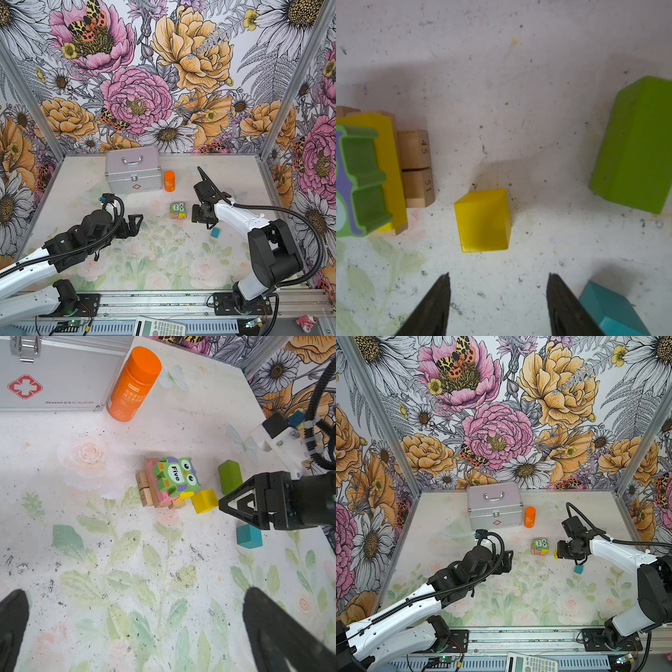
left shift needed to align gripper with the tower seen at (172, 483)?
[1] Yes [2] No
2
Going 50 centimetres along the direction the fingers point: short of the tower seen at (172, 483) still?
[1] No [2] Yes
1
